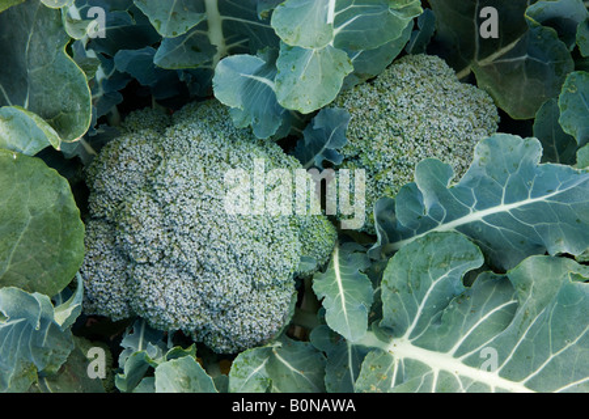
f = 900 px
Measured across, the broccoli crown located at <194, 232> comes to 155 mm.
The broccoli crown located at <194, 232> and the broad green leaf located at <525, 72> are 250 mm apart.
